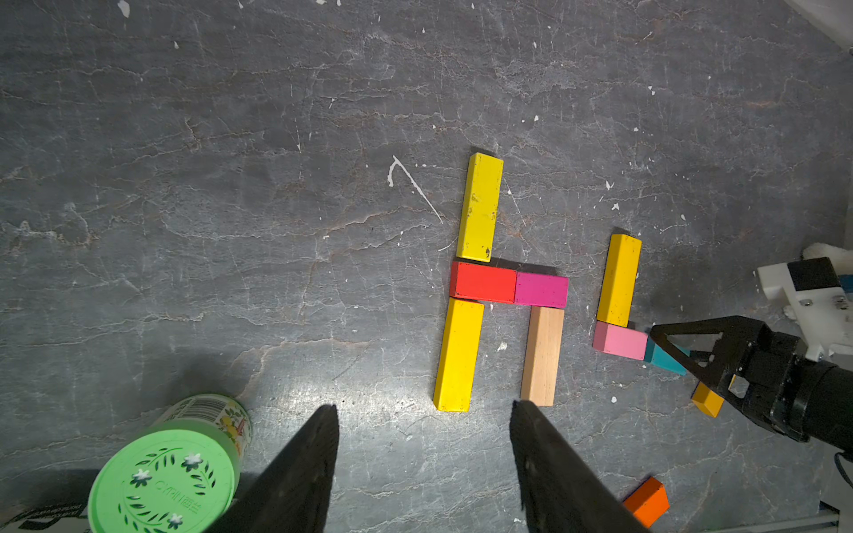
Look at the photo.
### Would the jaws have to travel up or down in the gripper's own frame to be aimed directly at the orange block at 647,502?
Down

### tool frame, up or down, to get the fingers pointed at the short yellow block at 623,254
Down

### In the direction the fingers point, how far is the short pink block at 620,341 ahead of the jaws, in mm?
180 mm

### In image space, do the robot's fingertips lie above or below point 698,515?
Above

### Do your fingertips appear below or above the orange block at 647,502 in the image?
Above

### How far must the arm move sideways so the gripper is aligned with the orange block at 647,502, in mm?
Right by 243 mm

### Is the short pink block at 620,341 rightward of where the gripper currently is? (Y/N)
Y

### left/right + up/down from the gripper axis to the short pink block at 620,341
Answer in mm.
Right by 205 mm, down by 129 mm

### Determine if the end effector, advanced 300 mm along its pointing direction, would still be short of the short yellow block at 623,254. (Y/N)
N

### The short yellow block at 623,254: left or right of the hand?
Right

